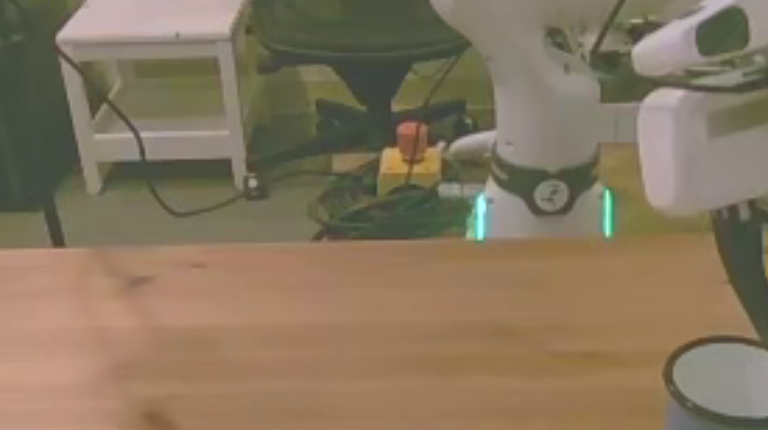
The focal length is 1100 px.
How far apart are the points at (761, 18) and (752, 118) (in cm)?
5.6
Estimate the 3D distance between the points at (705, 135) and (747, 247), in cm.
7.0
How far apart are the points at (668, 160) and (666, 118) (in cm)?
2.3
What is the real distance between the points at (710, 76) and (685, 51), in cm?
2.2
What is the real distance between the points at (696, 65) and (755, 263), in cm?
12.0
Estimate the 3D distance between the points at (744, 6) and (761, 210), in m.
0.115
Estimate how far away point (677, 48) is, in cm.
59.8
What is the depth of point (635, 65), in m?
0.647
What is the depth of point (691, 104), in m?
0.613
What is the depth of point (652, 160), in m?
0.628
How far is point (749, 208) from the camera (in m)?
0.635
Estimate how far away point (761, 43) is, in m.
0.603
